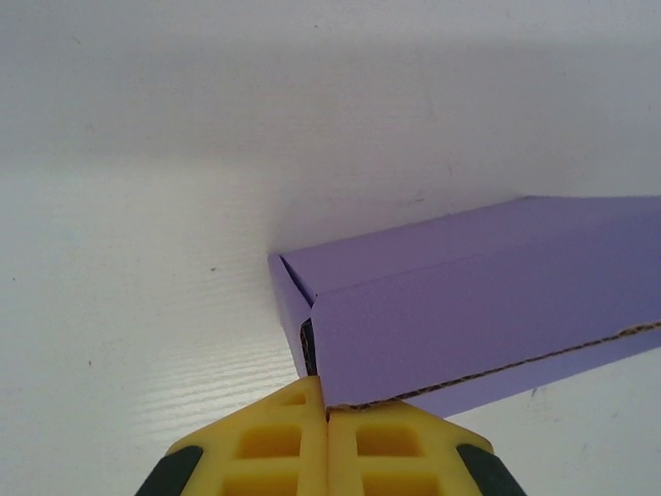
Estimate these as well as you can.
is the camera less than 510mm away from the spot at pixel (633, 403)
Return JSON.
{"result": true}
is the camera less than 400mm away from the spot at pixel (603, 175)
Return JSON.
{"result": true}
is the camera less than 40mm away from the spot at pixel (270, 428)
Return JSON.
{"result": false}
